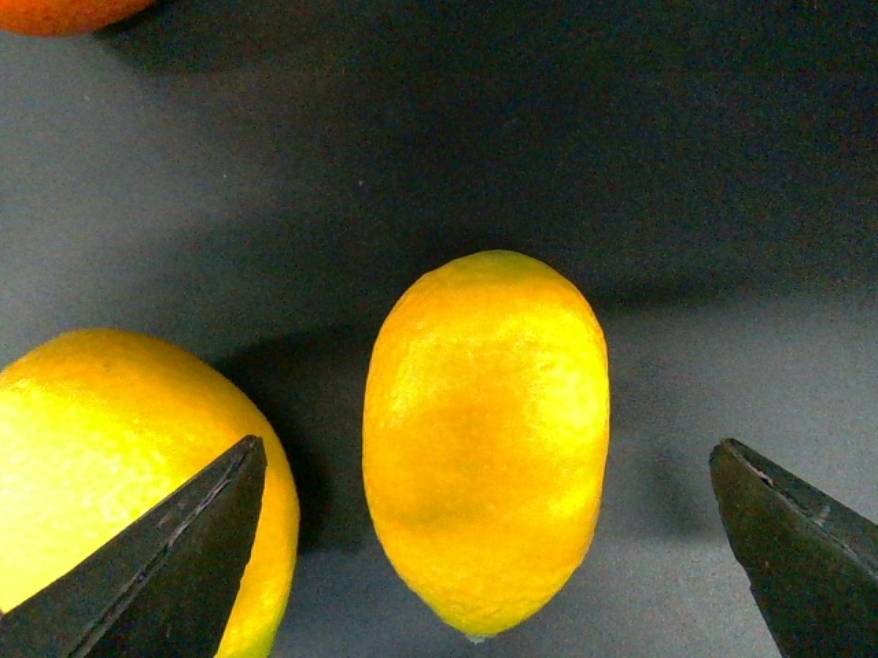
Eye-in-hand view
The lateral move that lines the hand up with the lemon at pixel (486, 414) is 0.001 m right.
